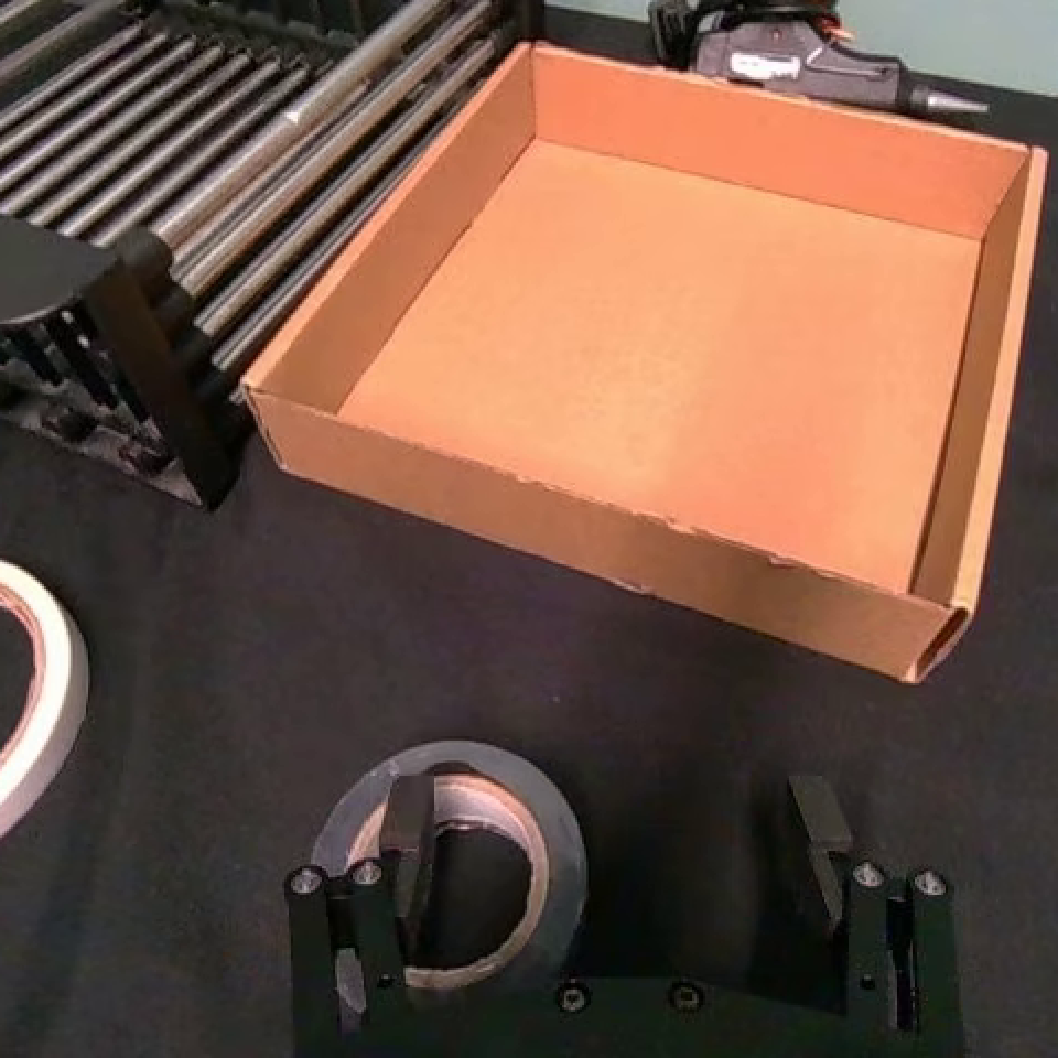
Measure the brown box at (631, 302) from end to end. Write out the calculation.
Actual size ≈ 20.2 cm
Edge pixels: (376, 218), (1006, 426)
Size in pixels = √((1006 − 376)² + (426 − 218)²) = 663 px
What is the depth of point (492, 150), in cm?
34.1
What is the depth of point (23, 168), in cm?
34.7
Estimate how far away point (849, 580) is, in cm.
20.6
